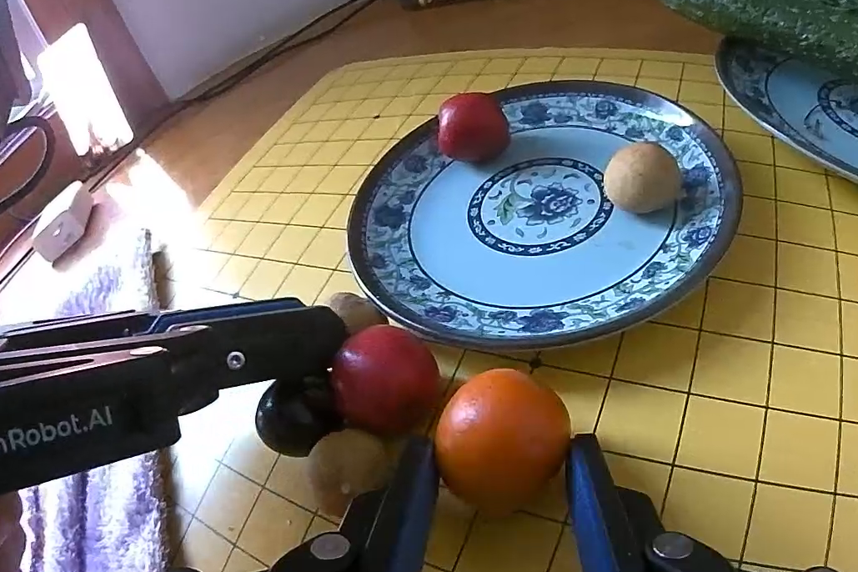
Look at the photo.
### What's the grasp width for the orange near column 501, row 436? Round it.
3 cm

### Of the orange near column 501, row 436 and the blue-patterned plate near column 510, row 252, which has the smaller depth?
The orange

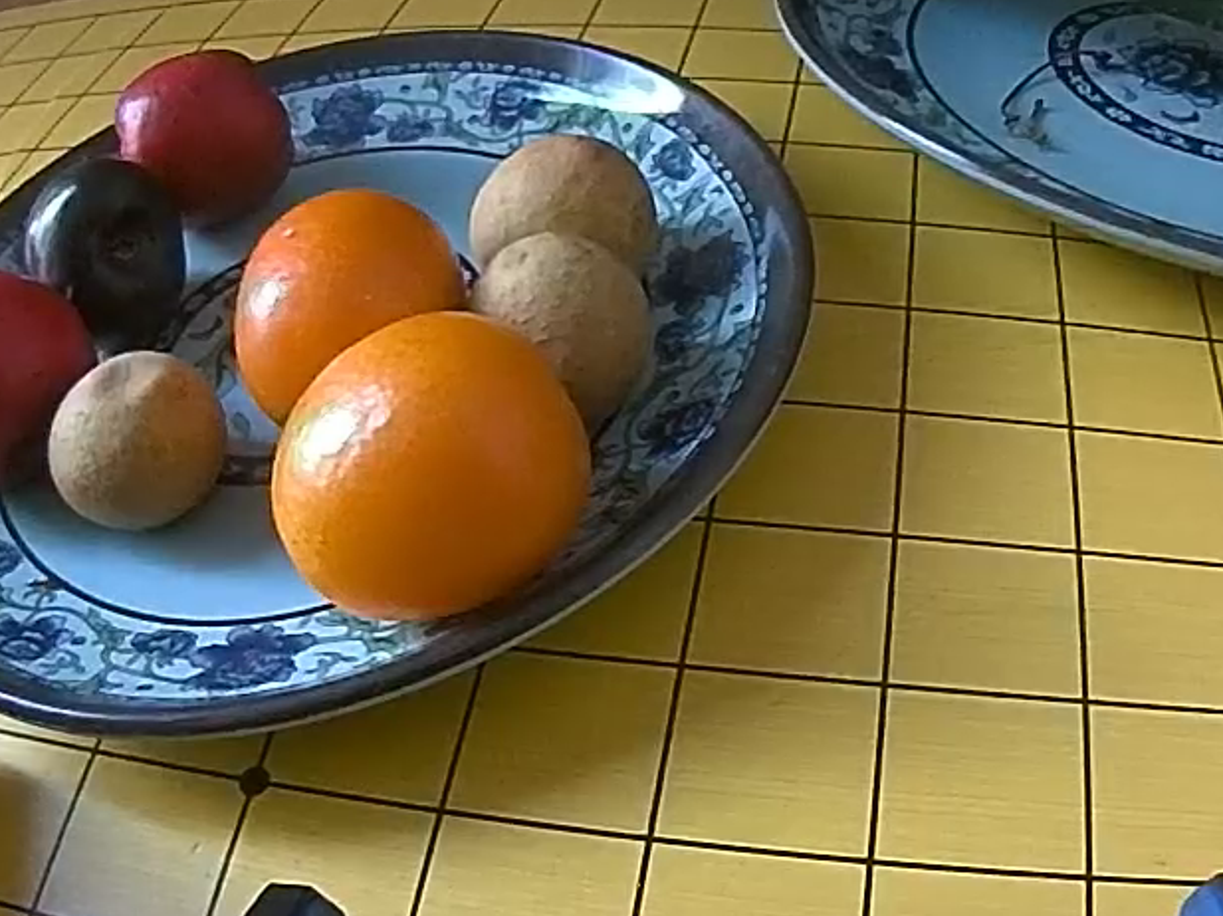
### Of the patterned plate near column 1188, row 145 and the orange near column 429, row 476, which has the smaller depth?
The orange

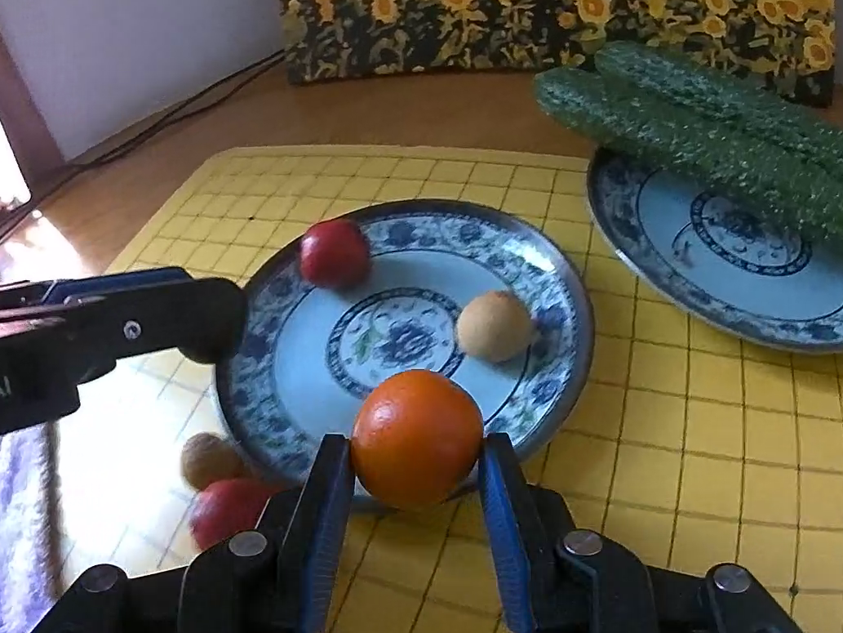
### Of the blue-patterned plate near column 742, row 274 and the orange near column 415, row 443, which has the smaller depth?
The orange

